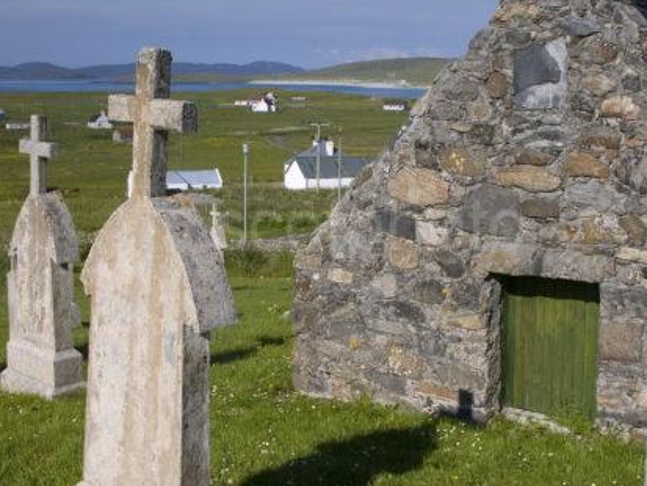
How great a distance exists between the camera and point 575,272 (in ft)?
30.5

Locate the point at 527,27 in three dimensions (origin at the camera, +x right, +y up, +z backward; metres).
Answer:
(2.13, 2.25, -9.39)

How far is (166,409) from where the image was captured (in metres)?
5.58

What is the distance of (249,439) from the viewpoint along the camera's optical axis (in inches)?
349

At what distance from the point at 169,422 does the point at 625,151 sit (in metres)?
5.51

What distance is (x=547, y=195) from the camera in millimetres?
9360

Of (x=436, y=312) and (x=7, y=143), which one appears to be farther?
(x=7, y=143)

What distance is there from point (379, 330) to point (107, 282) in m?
5.23

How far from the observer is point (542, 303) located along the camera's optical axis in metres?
10.0

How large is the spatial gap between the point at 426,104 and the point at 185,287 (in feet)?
17.8

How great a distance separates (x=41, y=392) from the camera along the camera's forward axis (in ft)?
35.7

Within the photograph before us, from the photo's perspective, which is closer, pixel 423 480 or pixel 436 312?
pixel 423 480

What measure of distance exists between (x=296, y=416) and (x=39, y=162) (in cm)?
459

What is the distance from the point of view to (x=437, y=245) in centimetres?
1011

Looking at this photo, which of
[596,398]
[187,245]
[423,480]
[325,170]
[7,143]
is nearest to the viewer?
[187,245]

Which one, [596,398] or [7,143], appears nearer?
[596,398]

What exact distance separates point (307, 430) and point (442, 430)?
4.55 feet

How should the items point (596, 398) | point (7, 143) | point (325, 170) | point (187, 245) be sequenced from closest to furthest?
point (187, 245), point (596, 398), point (325, 170), point (7, 143)

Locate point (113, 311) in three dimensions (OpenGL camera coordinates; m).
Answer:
(-1.33, -0.43, -5.88)

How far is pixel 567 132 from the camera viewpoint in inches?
362

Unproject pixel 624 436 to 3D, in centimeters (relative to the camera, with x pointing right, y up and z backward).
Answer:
(310, -199, -926)

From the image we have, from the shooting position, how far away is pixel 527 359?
1017 centimetres

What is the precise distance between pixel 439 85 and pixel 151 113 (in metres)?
4.92
